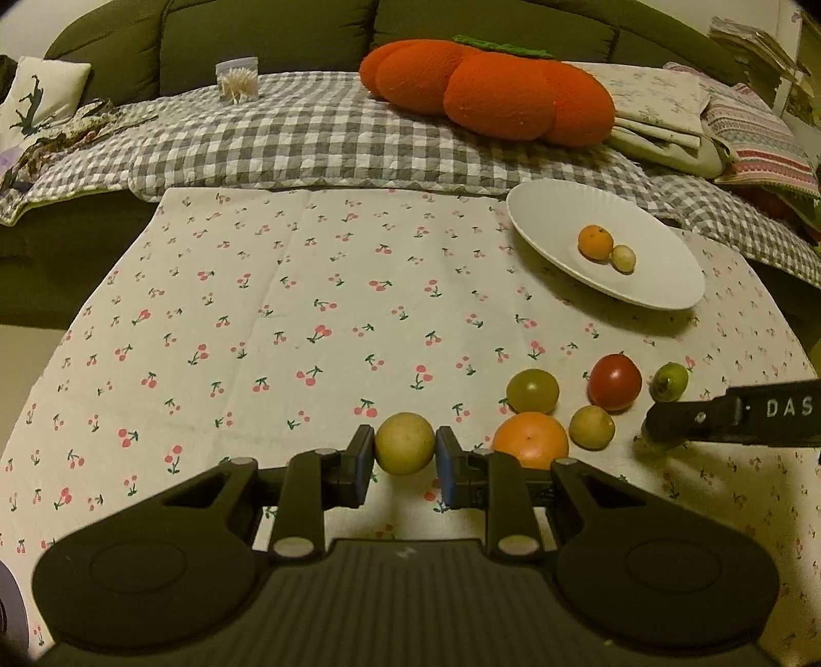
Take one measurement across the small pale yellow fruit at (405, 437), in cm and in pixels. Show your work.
Physical size: about 2.4 cm
Edge pixels: (405, 412), (405, 474)
Size in the image = 474 - 412 = 62 px
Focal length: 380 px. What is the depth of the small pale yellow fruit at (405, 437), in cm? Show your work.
Distance from the camera = focal length * physical size / size in the image = 380 * 2.4 / 62 = 14.7 cm
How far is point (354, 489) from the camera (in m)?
0.103
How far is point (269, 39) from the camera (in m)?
0.646
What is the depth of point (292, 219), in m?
0.356
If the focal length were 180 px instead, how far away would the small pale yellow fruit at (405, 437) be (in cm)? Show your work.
Distance from the camera = focal length * physical size / size in the image = 180 * 2.4 / 62 = 7.0 cm
